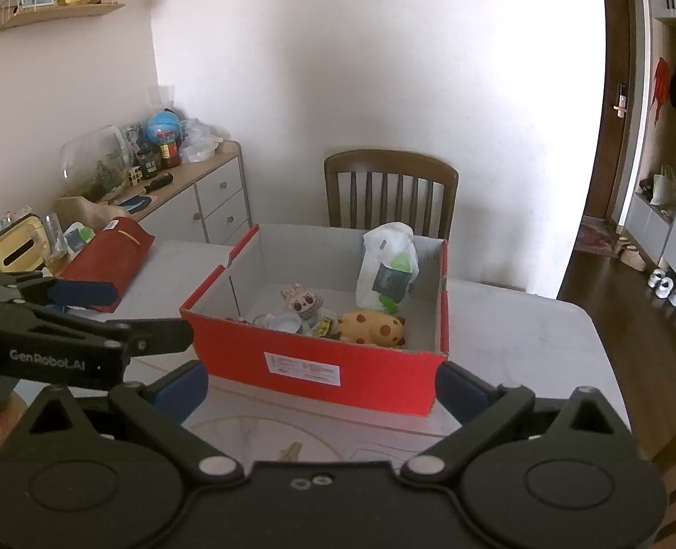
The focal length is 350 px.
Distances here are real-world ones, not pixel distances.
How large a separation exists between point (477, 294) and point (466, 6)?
0.885 metres

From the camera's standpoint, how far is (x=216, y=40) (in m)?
1.006

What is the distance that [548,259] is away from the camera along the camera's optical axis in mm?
1182

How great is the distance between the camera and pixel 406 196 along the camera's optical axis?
1182 millimetres

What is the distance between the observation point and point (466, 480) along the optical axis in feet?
0.165

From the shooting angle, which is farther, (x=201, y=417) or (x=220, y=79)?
(x=220, y=79)

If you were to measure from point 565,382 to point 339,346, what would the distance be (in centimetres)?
30.8

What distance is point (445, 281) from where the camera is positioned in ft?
1.272

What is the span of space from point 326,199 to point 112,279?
87.1cm

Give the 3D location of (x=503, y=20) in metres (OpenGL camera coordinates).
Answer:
(0.506, 0.764, -0.766)

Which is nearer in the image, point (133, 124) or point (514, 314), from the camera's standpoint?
point (514, 314)

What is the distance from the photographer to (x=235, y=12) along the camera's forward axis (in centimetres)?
93.2

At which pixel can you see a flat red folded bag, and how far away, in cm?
[105, 261], 56.8 cm

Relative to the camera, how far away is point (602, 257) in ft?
6.606

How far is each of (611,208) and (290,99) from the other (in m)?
2.775

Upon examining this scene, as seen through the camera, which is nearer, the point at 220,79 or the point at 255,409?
the point at 255,409

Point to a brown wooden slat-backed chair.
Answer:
(390, 190)

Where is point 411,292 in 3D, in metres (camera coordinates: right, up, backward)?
(0.108, -0.026, -0.513)

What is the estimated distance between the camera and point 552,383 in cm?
37.3

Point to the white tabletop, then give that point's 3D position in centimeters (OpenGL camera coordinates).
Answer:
(520, 332), at (26.1, -8.2, -45.1)

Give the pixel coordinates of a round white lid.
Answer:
(283,323)
